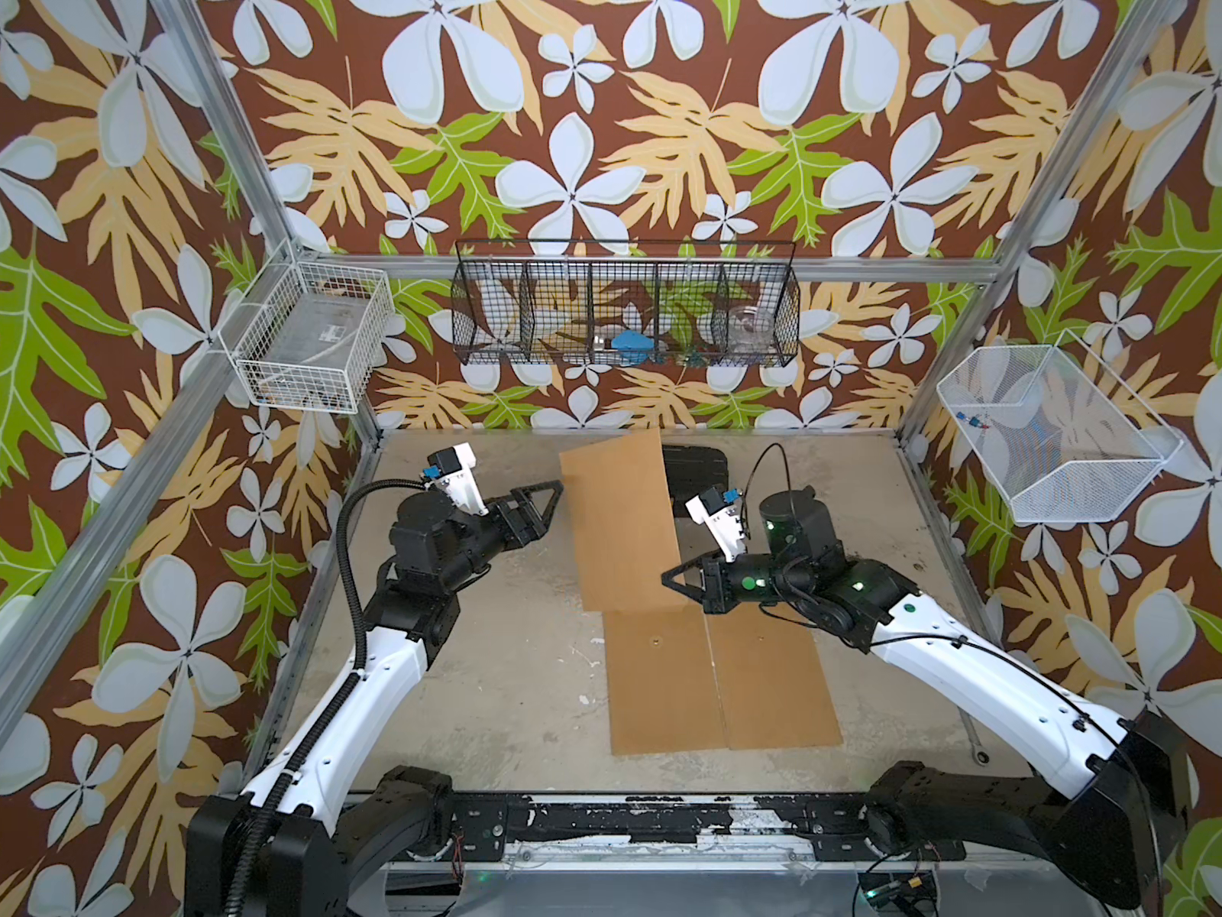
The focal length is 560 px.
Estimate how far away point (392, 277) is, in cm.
94.9
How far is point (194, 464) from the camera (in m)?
0.74
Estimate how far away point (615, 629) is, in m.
0.95
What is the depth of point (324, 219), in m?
0.91
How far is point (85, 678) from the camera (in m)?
0.58
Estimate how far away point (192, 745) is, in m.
0.73
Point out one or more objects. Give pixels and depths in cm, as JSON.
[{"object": "black base rail", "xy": [508, 827], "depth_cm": 76.1}, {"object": "blue item in basket", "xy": [635, 347], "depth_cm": 95.5}, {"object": "black wire basket", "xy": [528, 302], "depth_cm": 98.6}]
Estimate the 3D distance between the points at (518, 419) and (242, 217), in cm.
59.4
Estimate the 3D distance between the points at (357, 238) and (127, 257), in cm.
35.5
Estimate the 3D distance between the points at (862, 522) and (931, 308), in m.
0.42
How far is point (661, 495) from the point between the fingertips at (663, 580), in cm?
11.2
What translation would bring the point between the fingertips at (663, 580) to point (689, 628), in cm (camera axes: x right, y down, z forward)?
6.4, 11.7, 21.7
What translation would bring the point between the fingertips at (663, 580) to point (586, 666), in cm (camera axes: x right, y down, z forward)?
-10.9, 16.9, 17.5
